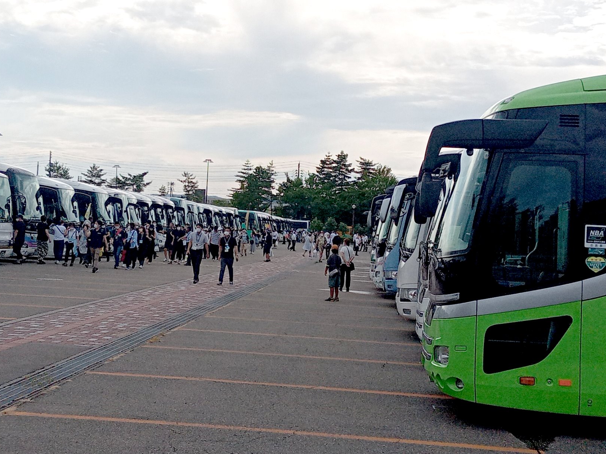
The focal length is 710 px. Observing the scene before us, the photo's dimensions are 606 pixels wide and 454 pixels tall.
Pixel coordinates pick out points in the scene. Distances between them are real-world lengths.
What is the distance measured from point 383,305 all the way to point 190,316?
5936 mm

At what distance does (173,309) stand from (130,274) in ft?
34.2

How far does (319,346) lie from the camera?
10512 mm

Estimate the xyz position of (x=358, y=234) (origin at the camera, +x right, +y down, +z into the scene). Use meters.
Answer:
(4.78, 0.67, 62.08)

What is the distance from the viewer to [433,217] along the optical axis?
7.91 m

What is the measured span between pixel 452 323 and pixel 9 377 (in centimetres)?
453

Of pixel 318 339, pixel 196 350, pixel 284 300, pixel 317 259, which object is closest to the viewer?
pixel 196 350

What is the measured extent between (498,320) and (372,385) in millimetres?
2154

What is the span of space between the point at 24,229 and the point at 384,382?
2071 cm

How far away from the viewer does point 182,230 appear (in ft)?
111

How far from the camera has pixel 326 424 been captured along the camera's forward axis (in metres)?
6.16

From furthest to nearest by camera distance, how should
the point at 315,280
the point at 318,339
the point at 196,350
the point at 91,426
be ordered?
the point at 315,280
the point at 318,339
the point at 196,350
the point at 91,426

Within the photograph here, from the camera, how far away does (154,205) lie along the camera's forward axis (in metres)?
45.1

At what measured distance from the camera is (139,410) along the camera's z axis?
630cm

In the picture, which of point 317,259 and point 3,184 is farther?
point 317,259

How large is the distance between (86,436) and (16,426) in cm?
61

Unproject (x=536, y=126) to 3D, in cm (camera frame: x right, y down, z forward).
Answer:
(207, -89, 639)

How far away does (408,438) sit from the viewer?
590 centimetres

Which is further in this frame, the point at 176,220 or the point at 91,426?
the point at 176,220

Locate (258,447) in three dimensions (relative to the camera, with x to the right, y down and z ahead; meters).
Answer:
(-0.34, 1.68, 5.39)

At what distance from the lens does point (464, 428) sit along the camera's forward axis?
6342 mm

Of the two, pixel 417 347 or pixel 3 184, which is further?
pixel 3 184

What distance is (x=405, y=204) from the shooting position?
17.6 metres
